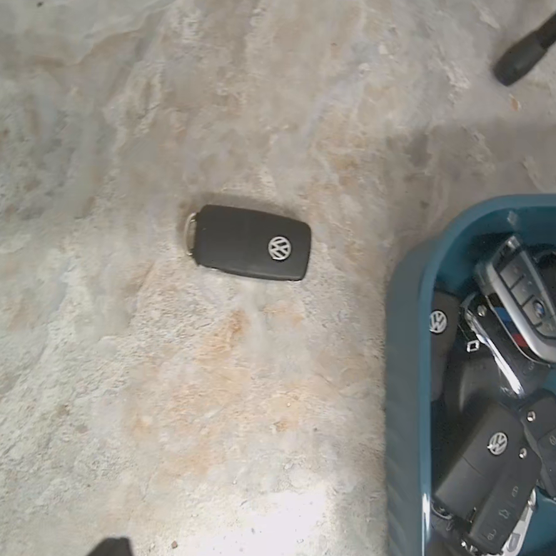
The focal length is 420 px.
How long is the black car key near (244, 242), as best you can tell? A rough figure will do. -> 7 cm
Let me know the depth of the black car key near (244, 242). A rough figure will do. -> 22 cm
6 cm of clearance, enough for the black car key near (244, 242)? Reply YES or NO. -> YES
